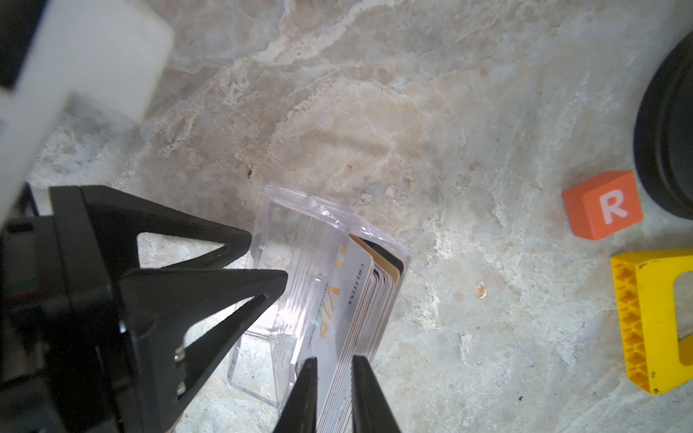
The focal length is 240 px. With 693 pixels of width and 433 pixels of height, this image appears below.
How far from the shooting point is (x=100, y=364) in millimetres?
73

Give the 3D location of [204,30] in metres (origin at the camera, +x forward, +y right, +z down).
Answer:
(0.146, -0.078, -0.114)

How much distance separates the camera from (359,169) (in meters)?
0.16

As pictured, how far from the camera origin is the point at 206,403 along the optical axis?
0.645 ft

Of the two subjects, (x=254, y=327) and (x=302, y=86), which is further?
(x=254, y=327)

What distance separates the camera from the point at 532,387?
0.19 m

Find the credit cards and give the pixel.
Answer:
(360,300)

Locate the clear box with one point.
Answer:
(318,209)

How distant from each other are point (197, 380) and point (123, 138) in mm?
153

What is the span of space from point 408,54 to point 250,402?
0.26 metres

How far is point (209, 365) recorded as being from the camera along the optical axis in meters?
0.11

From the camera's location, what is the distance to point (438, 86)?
149mm

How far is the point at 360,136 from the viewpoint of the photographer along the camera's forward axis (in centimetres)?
15.6

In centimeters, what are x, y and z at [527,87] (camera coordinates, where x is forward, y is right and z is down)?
(14.8, 11.8, -8.3)

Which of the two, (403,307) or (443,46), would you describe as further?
(403,307)

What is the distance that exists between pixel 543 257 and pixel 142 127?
28.0 cm

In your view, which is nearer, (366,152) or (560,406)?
(366,152)

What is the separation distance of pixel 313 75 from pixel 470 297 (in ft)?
0.58

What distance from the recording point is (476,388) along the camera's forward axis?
0.19 metres
